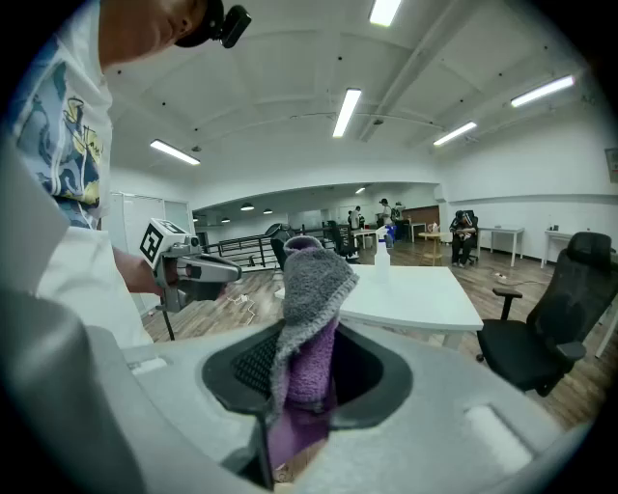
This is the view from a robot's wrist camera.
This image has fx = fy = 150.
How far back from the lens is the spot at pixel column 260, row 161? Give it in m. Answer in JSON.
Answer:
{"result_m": 3.44}
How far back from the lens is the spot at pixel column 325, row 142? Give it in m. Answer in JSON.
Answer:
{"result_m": 3.42}
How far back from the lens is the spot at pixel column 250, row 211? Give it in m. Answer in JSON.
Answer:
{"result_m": 5.15}
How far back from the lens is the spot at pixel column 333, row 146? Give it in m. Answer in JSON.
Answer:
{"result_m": 3.46}
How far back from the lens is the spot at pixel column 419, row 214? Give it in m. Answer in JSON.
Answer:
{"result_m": 5.25}
